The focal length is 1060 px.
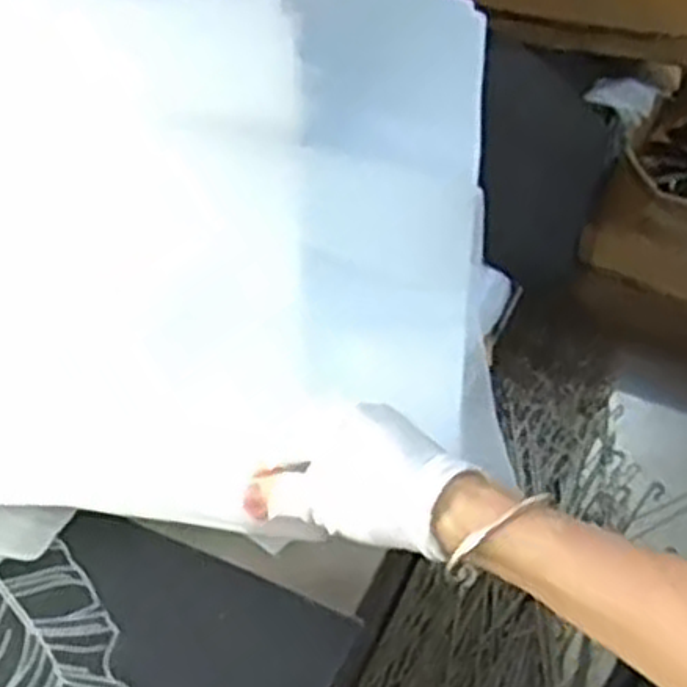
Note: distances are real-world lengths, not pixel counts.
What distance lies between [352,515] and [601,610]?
4.91 inches

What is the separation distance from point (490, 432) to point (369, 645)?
168mm

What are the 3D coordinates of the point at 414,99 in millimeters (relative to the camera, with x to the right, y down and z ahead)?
(51, -173, 762)

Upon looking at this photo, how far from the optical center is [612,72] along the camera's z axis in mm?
1075

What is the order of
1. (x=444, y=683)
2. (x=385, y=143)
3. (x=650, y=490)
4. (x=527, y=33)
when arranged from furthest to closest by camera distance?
(x=527, y=33)
(x=650, y=490)
(x=385, y=143)
(x=444, y=683)

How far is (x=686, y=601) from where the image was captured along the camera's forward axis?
413mm

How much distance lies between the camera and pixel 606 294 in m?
1.103

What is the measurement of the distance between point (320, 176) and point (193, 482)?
0.727ft

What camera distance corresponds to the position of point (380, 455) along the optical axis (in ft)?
1.661

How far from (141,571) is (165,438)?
10.5cm

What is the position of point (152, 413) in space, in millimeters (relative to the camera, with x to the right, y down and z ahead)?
(-115, 43, 647)

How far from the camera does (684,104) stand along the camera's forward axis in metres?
1.371

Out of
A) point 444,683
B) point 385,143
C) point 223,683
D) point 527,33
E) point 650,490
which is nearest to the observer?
point 223,683

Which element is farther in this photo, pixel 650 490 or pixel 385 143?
pixel 650 490

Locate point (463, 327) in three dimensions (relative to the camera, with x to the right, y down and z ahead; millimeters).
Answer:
(78, -10, 689)

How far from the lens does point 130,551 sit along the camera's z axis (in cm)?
56.7

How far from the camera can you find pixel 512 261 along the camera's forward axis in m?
0.750

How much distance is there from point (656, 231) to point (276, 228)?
46.8 centimetres

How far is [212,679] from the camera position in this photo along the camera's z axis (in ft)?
1.691

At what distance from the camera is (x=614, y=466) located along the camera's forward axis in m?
0.857

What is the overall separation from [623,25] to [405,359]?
49.0 cm

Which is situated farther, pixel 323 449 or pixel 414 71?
pixel 414 71

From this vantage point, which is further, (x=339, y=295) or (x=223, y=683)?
(x=339, y=295)
